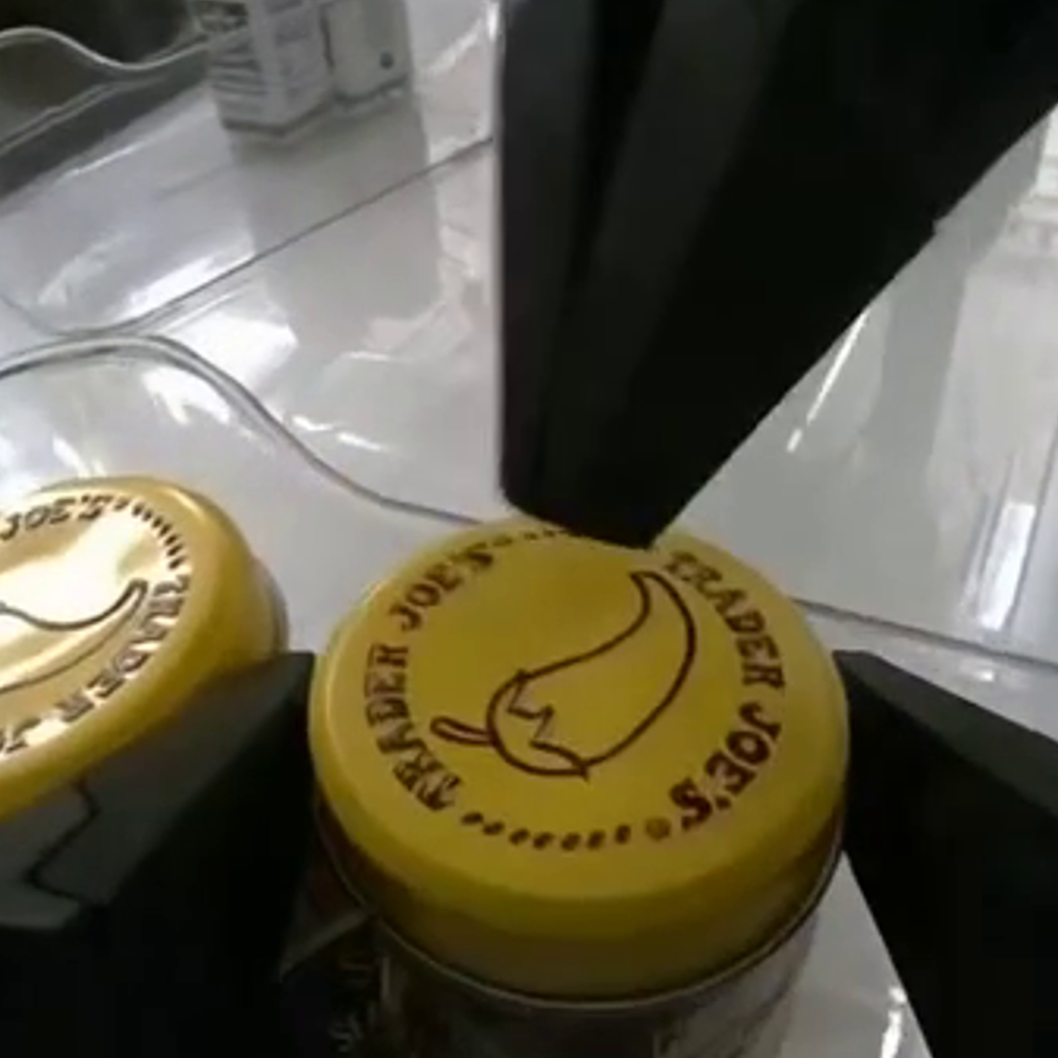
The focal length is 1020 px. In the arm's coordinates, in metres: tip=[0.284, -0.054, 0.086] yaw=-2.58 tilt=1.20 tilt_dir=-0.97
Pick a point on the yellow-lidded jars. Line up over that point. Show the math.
Yellow-lidded jars: pixel (576, 742)
Going straight down, the gripper lands at: (581, 704)
Error right in the picture ~ -0.001 m
Error up in the picture ~ -0.016 m
Picture right, in the arm's axes = (cos(yaw), sin(yaw)) = (cos(-2.58), sin(-2.58)) = (-0.846, -0.533)
Picture up, in the arm's axes = (-sin(yaw), cos(yaw)) = (0.533, -0.846)
Move = error right * picture right + error up * picture up = -0.001 * (-0.846, -0.533) + (-0.016) * (0.533, -0.846) = (-0.008, 0.014) m
Target = tip + move = (0.284, -0.054) + (-0.008, 0.014) = (0.276, -0.040) m
Distance to move = sqrt((-0.008)**2 + 0.014**2) = 0.016 m
Lined up before moving (within 0.02 m)? 0.016 < 0.02, so yes
